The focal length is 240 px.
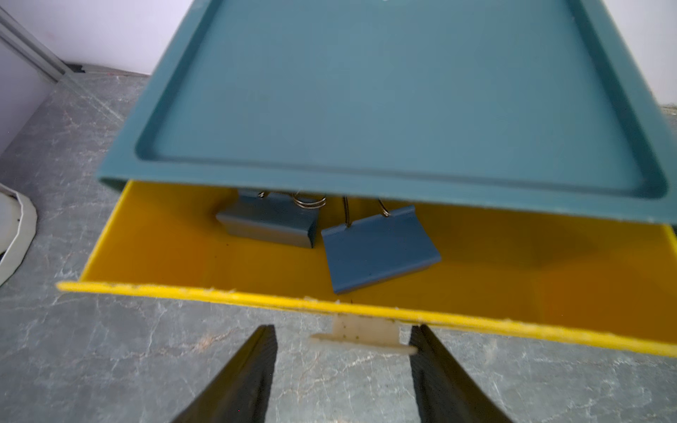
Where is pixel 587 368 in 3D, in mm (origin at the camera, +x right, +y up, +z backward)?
(246, -152, -236)

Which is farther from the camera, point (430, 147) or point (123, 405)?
point (123, 405)

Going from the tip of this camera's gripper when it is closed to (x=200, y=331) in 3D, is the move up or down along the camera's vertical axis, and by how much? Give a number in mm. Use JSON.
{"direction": "down", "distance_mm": 80}

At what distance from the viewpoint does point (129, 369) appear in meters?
0.252

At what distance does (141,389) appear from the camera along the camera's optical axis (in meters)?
0.245

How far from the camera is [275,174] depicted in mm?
73

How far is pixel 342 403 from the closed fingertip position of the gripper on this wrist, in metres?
0.191

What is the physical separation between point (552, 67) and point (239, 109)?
11.6cm

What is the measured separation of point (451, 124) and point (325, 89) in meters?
0.046

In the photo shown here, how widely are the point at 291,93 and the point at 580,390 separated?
0.356 metres

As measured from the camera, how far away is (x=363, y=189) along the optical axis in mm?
69

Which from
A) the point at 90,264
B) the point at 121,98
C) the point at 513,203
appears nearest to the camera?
the point at 513,203

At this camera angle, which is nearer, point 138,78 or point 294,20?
point 294,20

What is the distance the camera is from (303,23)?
0.339 ft

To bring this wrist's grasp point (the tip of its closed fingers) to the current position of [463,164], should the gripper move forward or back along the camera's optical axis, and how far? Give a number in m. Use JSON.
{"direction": "back", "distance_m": 0.022}

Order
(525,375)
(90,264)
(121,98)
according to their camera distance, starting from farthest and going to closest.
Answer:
(121,98)
(525,375)
(90,264)

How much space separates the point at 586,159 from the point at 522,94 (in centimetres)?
2.8

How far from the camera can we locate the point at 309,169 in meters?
0.075

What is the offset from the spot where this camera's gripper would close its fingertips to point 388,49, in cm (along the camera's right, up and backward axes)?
(1.9, 11.0, -0.1)

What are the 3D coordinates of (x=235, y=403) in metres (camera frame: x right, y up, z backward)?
(-0.031, -0.054, -0.069)

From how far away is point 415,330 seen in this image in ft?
0.297

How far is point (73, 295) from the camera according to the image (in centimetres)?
28.4

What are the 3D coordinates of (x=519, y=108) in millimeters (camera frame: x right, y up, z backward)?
(62, 31, -81)

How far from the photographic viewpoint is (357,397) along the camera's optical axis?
0.772 ft

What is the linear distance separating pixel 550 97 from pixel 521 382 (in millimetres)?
271

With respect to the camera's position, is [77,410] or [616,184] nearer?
[616,184]

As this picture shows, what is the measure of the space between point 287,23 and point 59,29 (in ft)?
1.782
